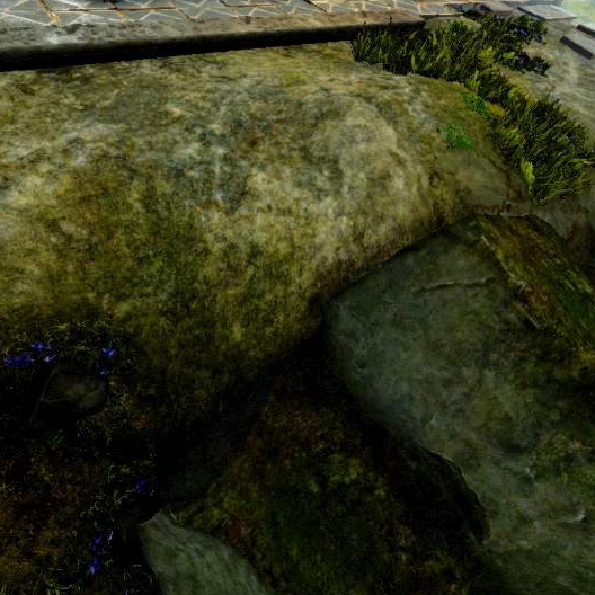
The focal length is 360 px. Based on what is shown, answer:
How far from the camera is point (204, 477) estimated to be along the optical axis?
3.48m

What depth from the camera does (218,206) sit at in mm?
4268

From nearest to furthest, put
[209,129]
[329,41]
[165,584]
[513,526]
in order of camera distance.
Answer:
[513,526] < [165,584] < [209,129] < [329,41]

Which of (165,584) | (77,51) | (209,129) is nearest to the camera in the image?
(165,584)

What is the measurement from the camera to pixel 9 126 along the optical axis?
4.01 meters

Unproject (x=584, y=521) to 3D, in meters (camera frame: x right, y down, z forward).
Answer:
(2.13, 1.67, 2.81)

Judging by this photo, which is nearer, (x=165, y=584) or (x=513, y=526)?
(x=513, y=526)

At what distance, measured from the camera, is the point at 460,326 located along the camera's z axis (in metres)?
3.41

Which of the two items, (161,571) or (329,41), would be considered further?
(329,41)

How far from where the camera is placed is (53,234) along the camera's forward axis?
3520 millimetres

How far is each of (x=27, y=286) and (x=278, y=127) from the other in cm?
349

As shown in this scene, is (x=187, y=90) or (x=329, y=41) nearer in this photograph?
(x=187, y=90)

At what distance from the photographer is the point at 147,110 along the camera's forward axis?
4.64 m

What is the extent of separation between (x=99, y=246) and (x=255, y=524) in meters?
3.13

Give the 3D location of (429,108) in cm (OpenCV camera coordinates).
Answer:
(190, -274, 542)

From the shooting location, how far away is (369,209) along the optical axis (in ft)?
15.0

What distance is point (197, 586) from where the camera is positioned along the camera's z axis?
3.38 meters

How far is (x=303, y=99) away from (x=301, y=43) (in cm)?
309

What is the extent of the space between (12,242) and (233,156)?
257 centimetres

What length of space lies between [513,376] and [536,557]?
4.76 feet

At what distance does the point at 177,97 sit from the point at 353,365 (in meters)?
4.27

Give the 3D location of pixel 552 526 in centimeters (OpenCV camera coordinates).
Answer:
(198, 179, 292)

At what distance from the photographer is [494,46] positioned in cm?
884
